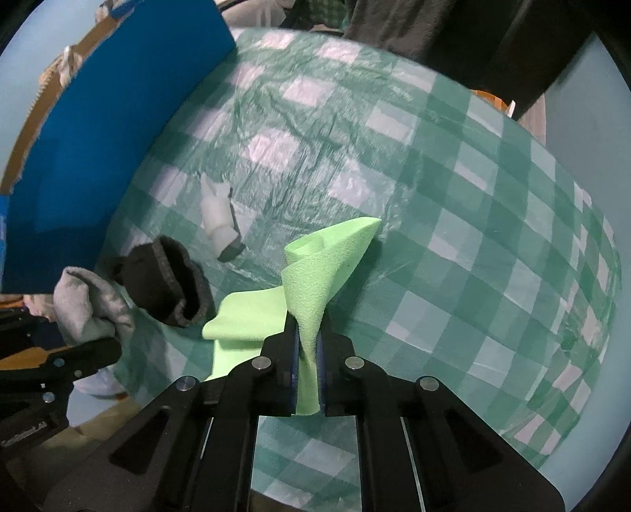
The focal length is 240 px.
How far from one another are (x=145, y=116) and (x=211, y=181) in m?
0.096

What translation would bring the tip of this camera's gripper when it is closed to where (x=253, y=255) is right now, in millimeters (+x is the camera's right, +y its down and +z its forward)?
(-34, -37, 23)

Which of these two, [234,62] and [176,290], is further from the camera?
[234,62]

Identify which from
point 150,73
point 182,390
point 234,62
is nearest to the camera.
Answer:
point 182,390

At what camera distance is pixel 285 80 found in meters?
0.163

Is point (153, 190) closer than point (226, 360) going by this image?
No

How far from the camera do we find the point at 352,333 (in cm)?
13.8

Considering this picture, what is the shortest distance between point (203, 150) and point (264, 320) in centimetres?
13.7

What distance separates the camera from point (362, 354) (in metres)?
0.136

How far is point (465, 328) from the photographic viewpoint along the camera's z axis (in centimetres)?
12.7

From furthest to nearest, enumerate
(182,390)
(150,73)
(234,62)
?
(234,62) → (150,73) → (182,390)

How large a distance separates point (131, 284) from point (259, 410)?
117mm

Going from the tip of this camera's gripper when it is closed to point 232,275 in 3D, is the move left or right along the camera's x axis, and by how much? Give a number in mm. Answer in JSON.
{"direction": "left", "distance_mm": 48}

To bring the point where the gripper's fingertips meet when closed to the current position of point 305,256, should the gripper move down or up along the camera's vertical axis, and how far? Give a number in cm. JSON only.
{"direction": "up", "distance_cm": 3.6}

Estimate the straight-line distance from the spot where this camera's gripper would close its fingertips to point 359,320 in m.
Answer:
0.033

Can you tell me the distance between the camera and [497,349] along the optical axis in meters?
0.120

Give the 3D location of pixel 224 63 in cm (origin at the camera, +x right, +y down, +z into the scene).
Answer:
(-8.0, -19.1, 17.7)

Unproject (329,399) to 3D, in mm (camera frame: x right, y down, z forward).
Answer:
(8, 45, 67)

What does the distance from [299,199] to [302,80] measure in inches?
4.22

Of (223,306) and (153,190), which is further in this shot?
(153,190)

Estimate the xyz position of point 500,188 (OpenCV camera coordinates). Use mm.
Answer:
(143, -49, 131)

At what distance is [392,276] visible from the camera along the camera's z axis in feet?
0.454

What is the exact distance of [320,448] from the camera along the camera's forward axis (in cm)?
13.1

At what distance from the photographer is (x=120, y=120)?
0.424 ft

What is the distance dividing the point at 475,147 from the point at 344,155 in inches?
4.11

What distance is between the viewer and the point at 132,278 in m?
0.125

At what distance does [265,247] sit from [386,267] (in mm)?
75
